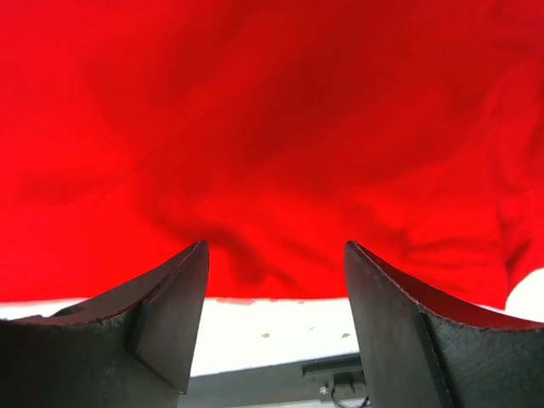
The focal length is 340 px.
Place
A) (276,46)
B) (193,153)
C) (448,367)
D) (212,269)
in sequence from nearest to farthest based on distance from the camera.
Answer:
(448,367) → (276,46) → (193,153) → (212,269)

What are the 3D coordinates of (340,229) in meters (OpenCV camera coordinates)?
(0.037, 0.012, 0.200)

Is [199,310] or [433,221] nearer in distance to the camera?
[199,310]

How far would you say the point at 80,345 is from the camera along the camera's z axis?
5.4 cm

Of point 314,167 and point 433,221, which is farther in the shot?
point 433,221

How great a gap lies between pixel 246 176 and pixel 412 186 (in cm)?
8.9

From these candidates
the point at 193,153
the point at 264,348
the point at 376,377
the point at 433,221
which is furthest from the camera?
the point at 264,348

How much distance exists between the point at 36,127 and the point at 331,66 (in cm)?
13.5

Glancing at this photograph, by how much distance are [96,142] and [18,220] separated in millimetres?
92

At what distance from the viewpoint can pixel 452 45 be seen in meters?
0.127

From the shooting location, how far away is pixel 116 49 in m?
0.128

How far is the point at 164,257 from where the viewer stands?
0.222 metres

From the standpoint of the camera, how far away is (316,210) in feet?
0.623

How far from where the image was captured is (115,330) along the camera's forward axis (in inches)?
2.57

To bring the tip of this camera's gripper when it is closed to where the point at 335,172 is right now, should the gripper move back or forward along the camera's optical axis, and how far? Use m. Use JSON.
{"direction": "forward", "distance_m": 0.022}

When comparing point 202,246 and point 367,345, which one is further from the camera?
point 202,246

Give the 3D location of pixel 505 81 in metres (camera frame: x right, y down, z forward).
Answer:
(0.094, -0.053, 0.138)

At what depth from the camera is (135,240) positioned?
0.683 ft

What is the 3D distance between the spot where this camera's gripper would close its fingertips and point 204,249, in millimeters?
31

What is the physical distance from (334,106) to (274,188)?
0.054 meters

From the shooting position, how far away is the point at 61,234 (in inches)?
8.13

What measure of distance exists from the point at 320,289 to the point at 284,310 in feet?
0.149

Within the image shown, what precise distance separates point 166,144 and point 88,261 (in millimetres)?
121

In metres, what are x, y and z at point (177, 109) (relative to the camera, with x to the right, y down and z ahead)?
(-0.045, -0.044, 0.146)

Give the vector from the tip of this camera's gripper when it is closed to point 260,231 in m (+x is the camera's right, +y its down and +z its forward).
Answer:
(-0.010, -0.004, 0.053)

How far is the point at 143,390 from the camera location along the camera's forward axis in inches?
3.09

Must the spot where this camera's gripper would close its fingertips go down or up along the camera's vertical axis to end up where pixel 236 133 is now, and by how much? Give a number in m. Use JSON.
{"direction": "up", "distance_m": 0.053}
